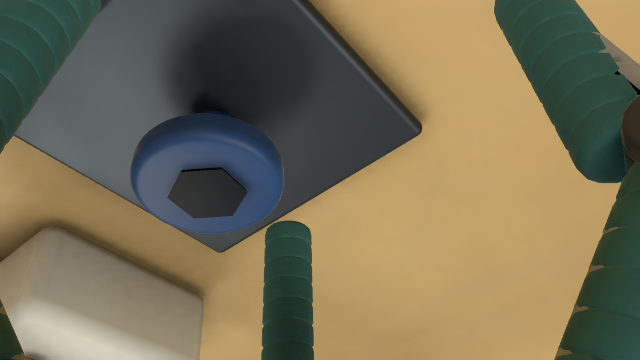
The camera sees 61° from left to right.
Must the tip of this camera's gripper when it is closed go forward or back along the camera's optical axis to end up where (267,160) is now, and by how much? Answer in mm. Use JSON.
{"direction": "forward", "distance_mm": 55}

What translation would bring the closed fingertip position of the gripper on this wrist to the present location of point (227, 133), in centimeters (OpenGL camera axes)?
(-2.4, -0.4, -4.6)

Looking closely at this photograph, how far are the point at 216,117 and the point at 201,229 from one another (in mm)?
50

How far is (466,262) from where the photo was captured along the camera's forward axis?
0.310 meters

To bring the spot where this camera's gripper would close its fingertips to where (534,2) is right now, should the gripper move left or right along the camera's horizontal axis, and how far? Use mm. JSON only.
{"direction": "right", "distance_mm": 46}

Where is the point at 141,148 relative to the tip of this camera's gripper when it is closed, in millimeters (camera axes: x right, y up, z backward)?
(-53, -9, -50)

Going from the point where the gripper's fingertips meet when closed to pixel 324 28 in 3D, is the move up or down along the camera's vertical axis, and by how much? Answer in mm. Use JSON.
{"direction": "up", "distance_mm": 33}

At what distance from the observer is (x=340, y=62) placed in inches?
7.72

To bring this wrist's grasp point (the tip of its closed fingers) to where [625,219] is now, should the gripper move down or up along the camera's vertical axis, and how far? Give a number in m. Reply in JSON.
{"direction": "down", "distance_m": 0.024}

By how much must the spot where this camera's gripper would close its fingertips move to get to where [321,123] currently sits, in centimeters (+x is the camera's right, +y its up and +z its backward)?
(0.7, 0.3, -8.8)

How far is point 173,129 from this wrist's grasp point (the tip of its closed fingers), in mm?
61

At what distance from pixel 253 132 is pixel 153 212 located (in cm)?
5.0

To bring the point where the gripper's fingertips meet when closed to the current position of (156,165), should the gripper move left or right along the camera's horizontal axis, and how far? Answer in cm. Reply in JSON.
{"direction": "left", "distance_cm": 4.8}

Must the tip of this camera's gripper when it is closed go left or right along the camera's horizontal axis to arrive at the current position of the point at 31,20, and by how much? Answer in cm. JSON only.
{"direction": "left", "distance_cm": 4.0}

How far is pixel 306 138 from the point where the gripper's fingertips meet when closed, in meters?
0.093

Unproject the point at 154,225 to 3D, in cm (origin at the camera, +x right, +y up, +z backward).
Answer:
(-8.2, -2.3, -26.7)

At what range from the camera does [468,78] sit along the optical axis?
21.5cm

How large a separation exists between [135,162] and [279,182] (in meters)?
0.049

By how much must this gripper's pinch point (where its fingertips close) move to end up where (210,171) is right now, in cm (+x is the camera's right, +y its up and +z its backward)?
(-3.0, -1.6, -5.3)

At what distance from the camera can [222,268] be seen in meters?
0.297
